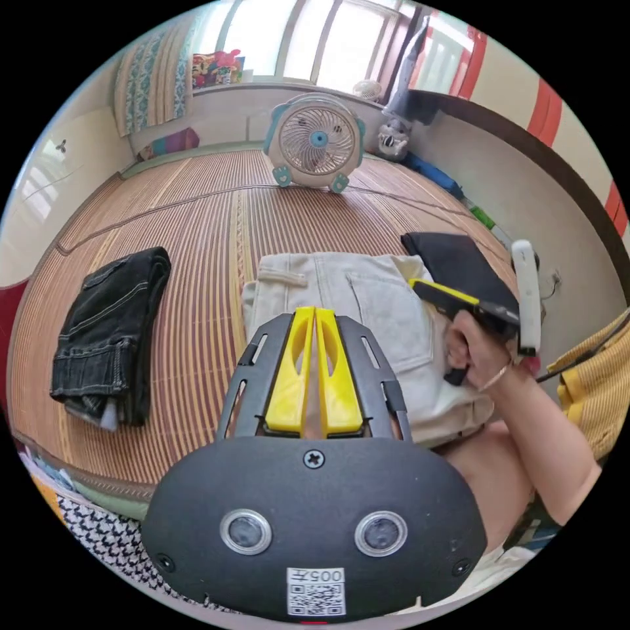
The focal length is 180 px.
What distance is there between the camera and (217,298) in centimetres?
31.5

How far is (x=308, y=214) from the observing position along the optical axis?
0.500m

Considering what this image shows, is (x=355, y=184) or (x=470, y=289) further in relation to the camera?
(x=355, y=184)

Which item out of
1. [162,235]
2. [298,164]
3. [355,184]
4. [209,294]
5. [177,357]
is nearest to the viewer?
[177,357]

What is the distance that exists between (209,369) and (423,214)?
0.960 meters

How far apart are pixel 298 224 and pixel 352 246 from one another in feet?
0.517

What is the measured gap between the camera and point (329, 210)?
1.759 ft

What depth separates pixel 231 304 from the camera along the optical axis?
315 mm

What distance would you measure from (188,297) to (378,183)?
1022 millimetres

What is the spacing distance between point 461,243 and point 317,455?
754mm

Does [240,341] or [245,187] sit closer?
[240,341]

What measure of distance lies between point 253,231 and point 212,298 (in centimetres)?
21.1

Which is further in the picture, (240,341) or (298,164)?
(298,164)

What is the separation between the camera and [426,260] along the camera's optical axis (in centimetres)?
43.0

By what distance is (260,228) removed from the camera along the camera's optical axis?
0.430 meters

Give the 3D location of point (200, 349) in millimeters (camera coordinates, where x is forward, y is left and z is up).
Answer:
(267, 191, -50)

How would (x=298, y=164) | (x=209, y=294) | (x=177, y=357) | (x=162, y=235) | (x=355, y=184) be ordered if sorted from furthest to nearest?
(x=355, y=184) → (x=298, y=164) → (x=162, y=235) → (x=209, y=294) → (x=177, y=357)

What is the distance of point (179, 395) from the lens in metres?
0.228

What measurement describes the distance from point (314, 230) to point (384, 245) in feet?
0.677

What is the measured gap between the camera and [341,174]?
0.555 metres

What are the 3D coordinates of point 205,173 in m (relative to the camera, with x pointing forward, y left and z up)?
(0.627, 0.535, 0.704)

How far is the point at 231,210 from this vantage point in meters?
0.458

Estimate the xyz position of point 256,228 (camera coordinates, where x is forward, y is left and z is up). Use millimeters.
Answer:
(426, 152, 232)
